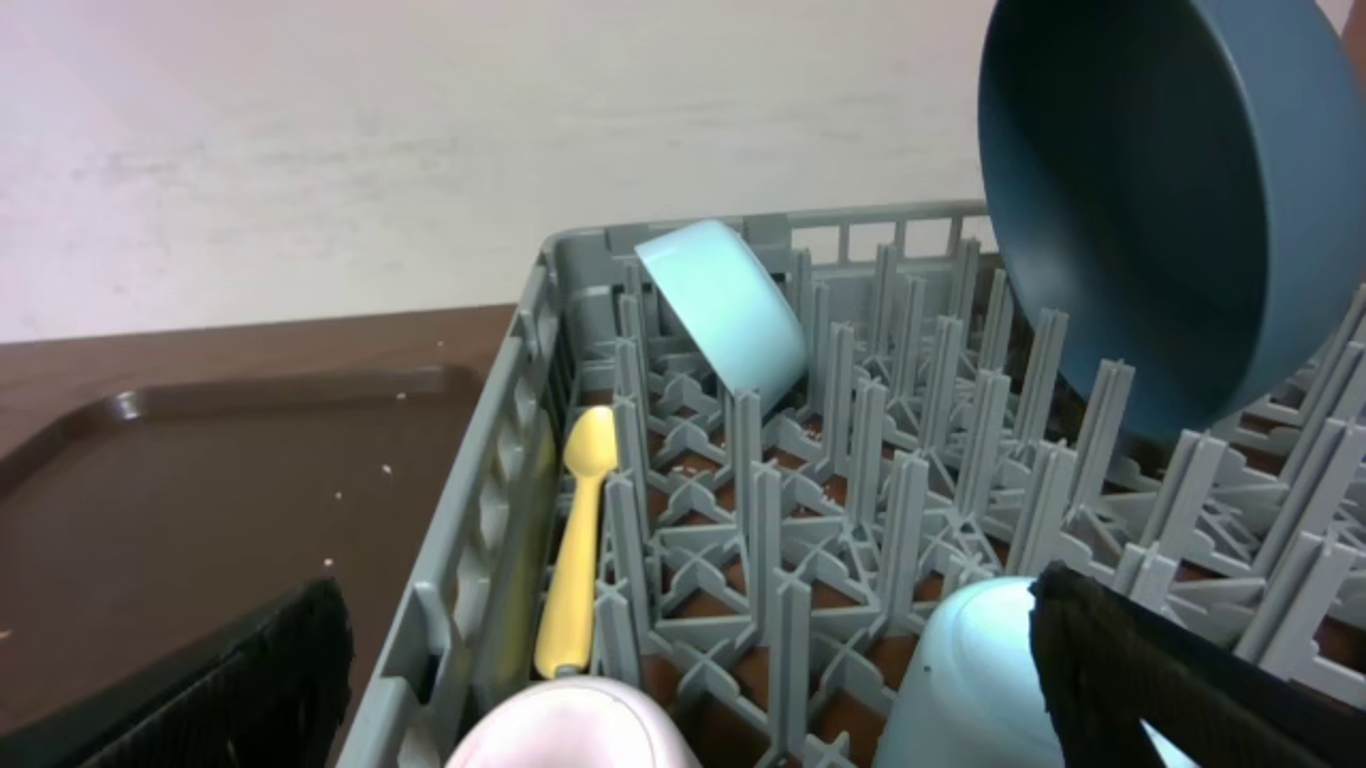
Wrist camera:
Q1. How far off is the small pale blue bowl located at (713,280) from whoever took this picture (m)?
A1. 0.35 meters

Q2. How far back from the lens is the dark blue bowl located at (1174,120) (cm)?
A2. 30 centimeters

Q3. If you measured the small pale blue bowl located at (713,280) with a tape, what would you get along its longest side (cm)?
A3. 10 centimeters

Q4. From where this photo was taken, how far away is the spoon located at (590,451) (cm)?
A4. 37 centimeters

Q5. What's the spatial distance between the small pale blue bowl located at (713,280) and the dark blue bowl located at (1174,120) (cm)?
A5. 21 centimeters

